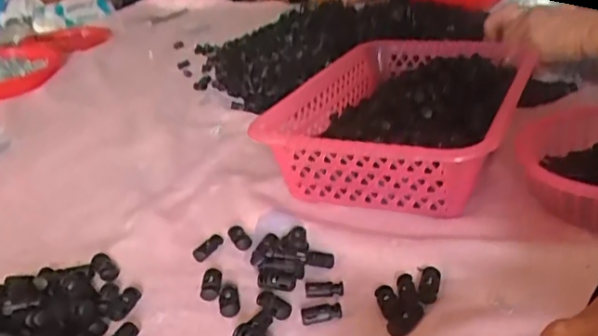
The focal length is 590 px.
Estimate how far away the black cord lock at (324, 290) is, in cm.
42.5
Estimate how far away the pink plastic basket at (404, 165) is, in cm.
61.4
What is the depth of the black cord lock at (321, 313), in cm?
40.4
